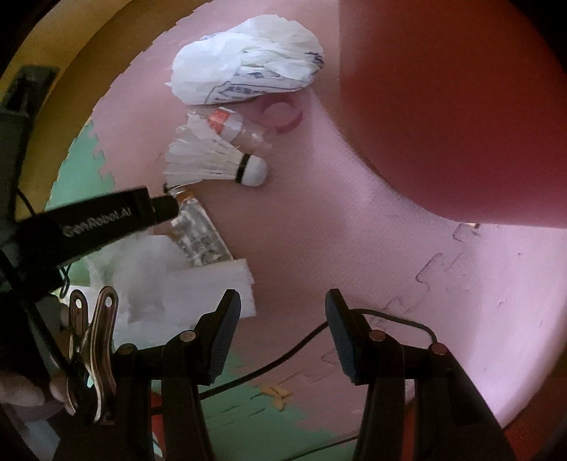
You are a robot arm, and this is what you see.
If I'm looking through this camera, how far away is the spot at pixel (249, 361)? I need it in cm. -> 19.3 cm.
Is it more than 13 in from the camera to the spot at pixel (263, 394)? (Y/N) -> N.
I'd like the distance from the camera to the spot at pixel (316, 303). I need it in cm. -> 18.2 cm.
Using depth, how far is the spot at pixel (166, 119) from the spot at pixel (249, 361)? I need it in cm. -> 28.6 cm.
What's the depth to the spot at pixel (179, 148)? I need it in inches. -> 5.7 in.
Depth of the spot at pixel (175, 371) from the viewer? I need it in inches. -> 2.2 in.
